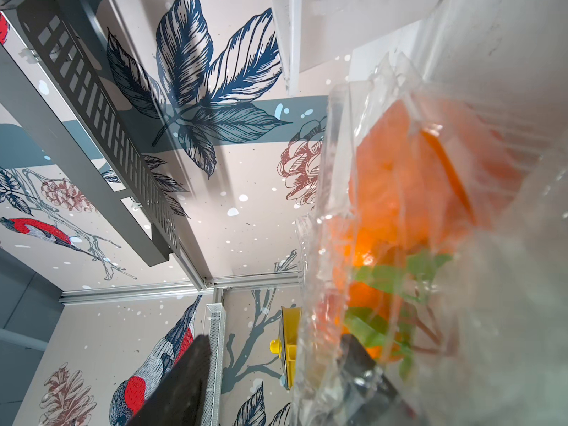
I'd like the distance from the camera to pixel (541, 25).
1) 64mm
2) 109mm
2

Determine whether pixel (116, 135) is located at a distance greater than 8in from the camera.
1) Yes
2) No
1

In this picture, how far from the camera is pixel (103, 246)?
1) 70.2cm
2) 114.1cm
1

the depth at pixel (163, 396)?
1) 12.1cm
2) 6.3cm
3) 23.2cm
2

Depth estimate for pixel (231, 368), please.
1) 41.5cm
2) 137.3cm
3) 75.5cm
3

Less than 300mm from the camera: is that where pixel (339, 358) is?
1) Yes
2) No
1

